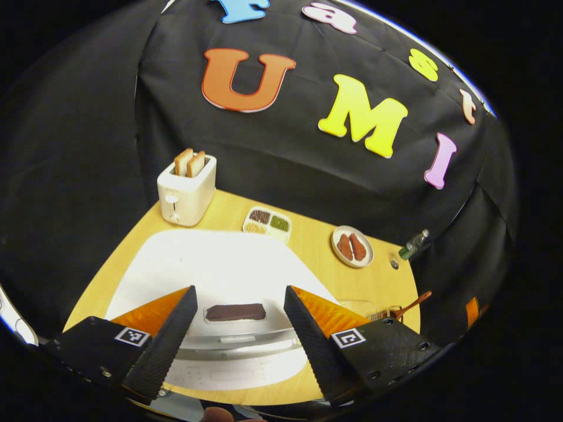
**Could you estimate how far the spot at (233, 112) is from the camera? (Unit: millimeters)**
562 millimeters

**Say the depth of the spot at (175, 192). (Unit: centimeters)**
39.5 centimeters

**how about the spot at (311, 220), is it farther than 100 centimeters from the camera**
no

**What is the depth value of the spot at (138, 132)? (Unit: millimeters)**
518 millimeters

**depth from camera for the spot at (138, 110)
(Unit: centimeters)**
45.8 centimeters

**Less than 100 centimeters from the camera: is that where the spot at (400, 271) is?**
yes

